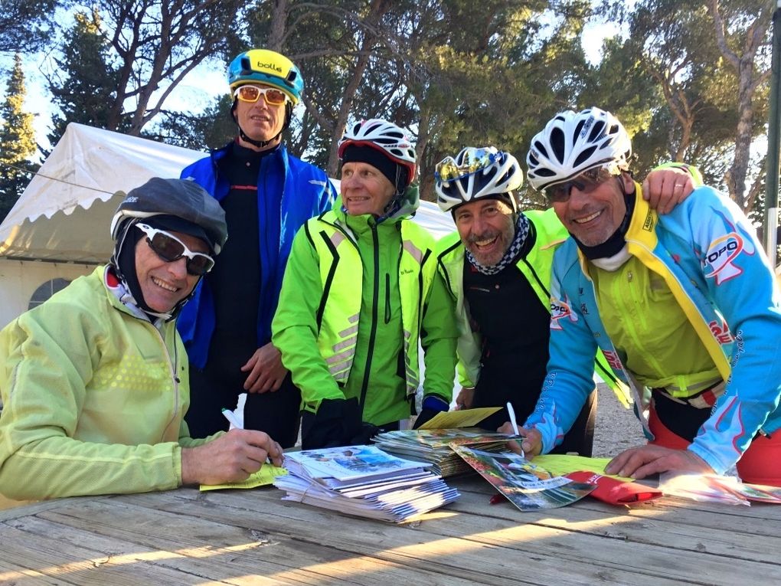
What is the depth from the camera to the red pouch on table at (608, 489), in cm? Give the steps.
Edges: (566, 475), (659, 497)
True span across the line of sight ≈ 26.3 cm
Span in the image = √((659 - 566)² + (497 - 475)²) = 96 px
Focal length ≈ 660 px
Depth = focal length × true span / span in the image = 660 × 26.3 / 96 = 180.8 cm
